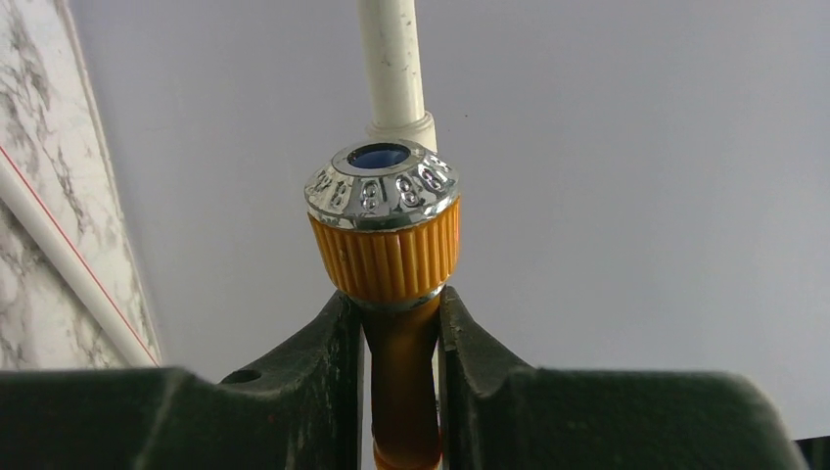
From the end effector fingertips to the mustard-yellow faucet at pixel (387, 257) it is 5.5 centimeters.
